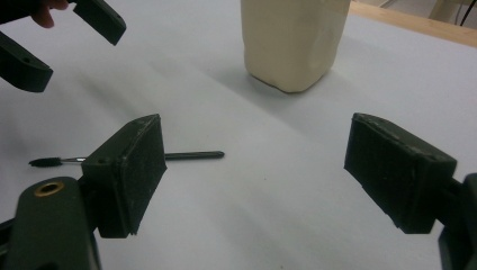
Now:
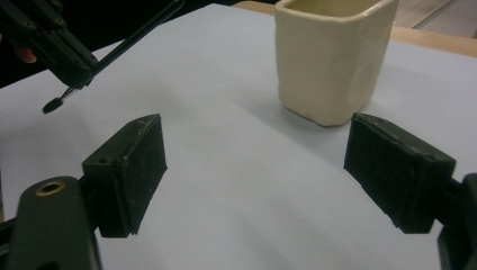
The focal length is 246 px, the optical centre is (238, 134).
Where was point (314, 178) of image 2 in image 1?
[277, 140]
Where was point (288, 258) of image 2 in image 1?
[251, 211]
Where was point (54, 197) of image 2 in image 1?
on the gripper
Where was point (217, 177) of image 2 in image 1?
[183, 141]
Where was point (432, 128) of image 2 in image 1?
[383, 95]
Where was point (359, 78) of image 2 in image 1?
[320, 44]
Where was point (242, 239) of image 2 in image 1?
[208, 197]
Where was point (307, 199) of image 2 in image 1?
[270, 159]
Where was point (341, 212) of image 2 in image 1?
[300, 169]
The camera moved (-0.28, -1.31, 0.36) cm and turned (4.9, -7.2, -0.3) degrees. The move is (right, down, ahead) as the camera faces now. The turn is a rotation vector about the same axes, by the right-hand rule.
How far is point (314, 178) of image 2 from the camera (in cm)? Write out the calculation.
Same point in image 1: (277, 140)
Lens distortion: small
With the camera's turn undone = (277, 140) rotated by (-4.9, 7.2, 0.3) degrees = (310, 162)
Disparity in y = 162 - 178 = -16 px
Pixels from centre = 162 - 134 = 28 px
Depth = (focal length × move down - pixels from centre × move ahead) / disparity = (246 × (-1.31) - 28 × 0.36) / (-16) = (-322.26 - 10.08) / (-16) = -332.34 / (-16) = 20.8 cm
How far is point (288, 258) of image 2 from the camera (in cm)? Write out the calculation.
Same point in image 1: (251, 211)
Lens distortion: small
With the camera's turn undone = (251, 211) rotated by (-4.9, 7.2, 0.3) degrees = (283, 236)
Disparity in y = 236 - 258 = -22 px
Pixels from centre = 236 - 134 = 102 px
Depth = (focal length × move down - pixels from centre × move ahead) / disparity = (246 × (-1.31) - 102 × 0.36) / (-22) = (-322.26 - 36.72) / (-22) = -358.98 / (-22) = 16.3 cm
